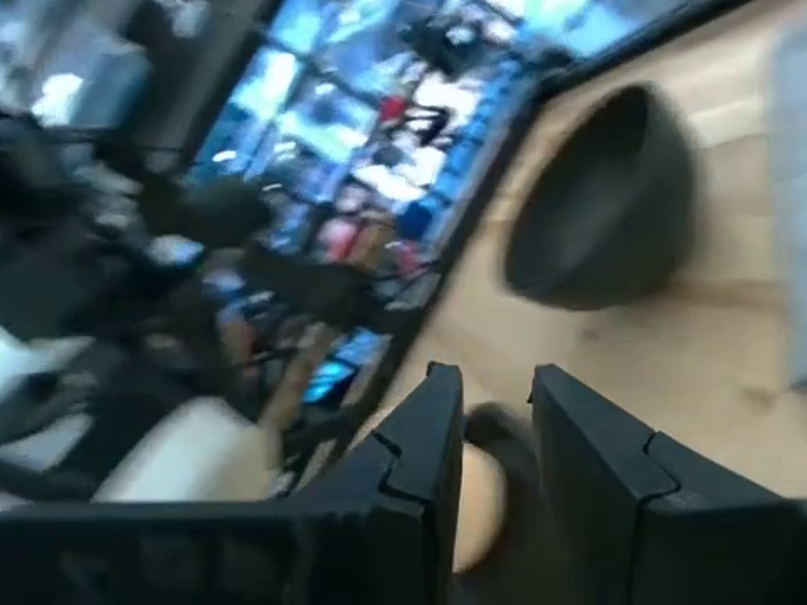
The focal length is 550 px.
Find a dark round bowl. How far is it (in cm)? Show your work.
Position in the image: (602, 232)
Endpoints: (546, 304), (680, 126)
Size in pixels = sqrt((680 - 546)^2 + (304 - 126)^2) = 223 px
Actual size ≈ 11.7 cm
Depth = focal length * actual size / size in pixels = 550 * 11.7 / 223 = 28.9 cm
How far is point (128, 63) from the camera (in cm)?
358.3
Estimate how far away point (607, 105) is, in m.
0.350
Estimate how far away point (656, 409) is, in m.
0.285
